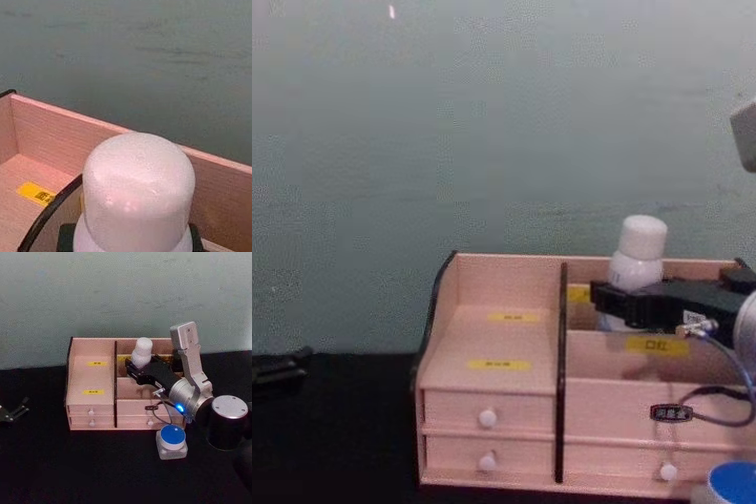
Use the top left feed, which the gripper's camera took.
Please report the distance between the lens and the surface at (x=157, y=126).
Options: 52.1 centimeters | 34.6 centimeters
34.6 centimeters
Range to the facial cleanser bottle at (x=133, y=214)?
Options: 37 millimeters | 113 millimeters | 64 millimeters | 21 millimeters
113 millimeters
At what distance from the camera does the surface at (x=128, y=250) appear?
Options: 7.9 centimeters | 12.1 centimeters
12.1 centimeters
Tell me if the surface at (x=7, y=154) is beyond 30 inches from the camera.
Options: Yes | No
No
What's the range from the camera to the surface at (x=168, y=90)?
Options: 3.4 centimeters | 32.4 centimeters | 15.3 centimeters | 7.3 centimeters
32.4 centimeters
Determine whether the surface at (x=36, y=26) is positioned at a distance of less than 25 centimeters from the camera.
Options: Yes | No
No
